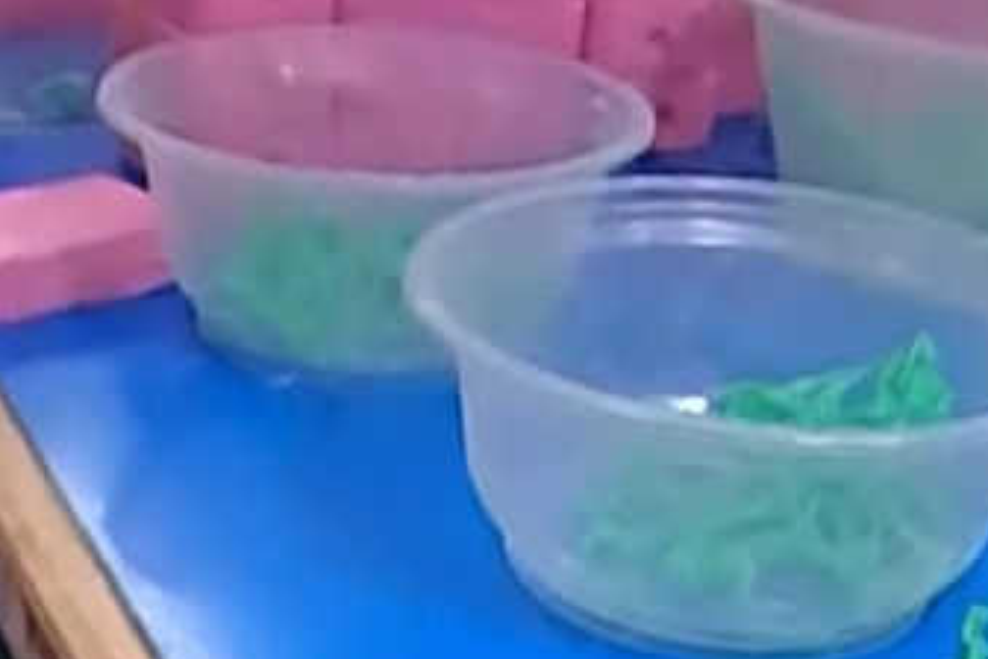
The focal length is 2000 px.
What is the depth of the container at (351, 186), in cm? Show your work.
Opposite edges: (97, 110), (652, 110)
Actual size ≈ 14.4 cm
Size in the image = 652 - 97 = 555 px
Depth = focal length × actual size / size in the image = 2000 × 14.4 / 555 = 51.9 cm
